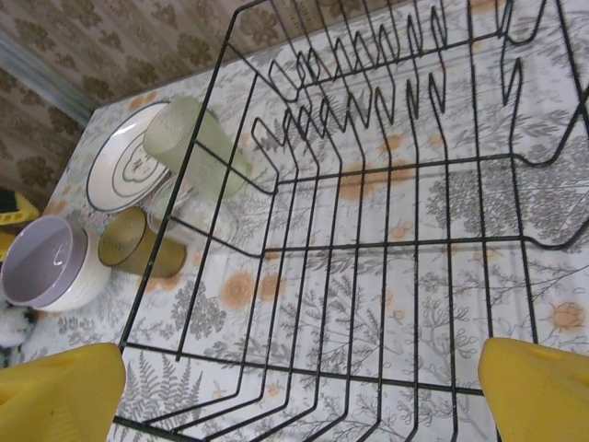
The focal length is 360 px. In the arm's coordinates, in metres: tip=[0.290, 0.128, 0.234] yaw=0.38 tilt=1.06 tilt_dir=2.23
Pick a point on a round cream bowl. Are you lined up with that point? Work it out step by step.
Round cream bowl: at (90, 281)
Spot straight below the gripper: (436, 409)
Error right in the picture ~ -0.374 m
Error up in the picture ~ 0.157 m
Picture right, in the arm's axes = (cos(yaw), sin(yaw)) = (cos(0.38), sin(0.38)) = (0.929, 0.371)
Picture up, in the arm's axes = (-sin(yaw), cos(yaw)) = (-0.371, 0.929)
Move = error right * picture right + error up * picture up = -0.374 * (0.929, 0.371) + 0.157 * (-0.371, 0.929) = (-0.406, 0.007) m
Target = tip + move = (0.290, 0.128) + (-0.406, 0.007) = (-0.116, 0.135) m
Length of the move = sqrt((-0.406)**2 + 0.007**2) = 0.406 m
Lined up (within 0.02 m)? 0.406 >= 0.02, so no
